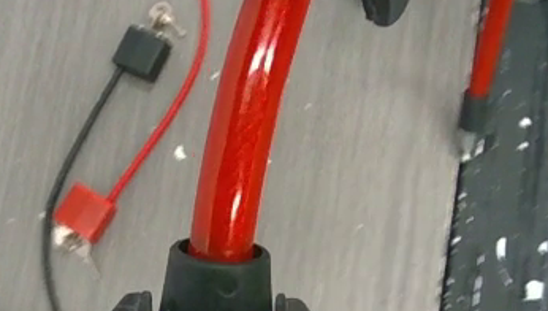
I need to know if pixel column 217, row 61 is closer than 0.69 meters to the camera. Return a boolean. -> true
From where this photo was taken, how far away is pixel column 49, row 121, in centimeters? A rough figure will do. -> around 50 centimeters
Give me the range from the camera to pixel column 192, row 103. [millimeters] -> around 498 millimeters
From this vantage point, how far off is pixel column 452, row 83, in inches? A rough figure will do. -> around 19 inches
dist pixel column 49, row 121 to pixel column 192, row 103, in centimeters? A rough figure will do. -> around 11 centimeters
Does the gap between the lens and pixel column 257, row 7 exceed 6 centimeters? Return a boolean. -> true
